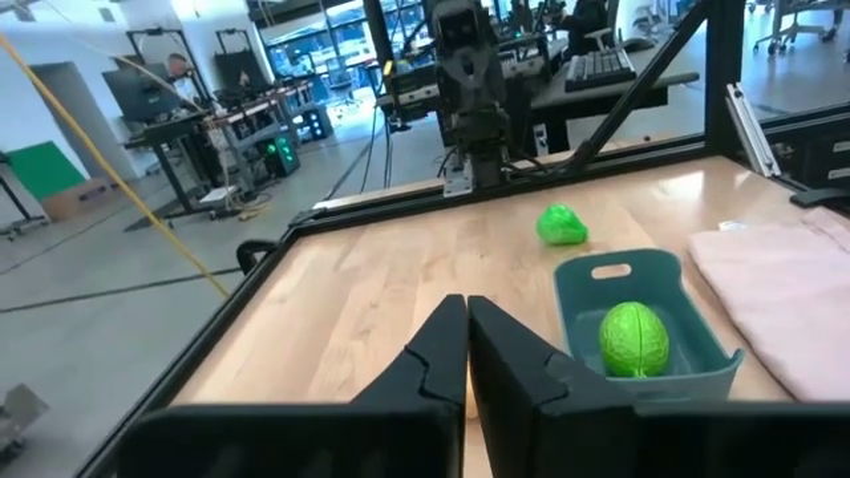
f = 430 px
The green fruit at 632,332 is fixed. To meet it, should the bright green lime at 562,230 go farther from the camera or closer to the camera? Reply with one of those two words.
Answer: closer
Which way in the image, up or down, should the robot move the bright green lime at 562,230 to put it at the green fruit at 632,332?
Answer: down
If the fingers spread to 13 centimeters, is the bright green lime at 562,230 narrow enough for them?
Answer: yes
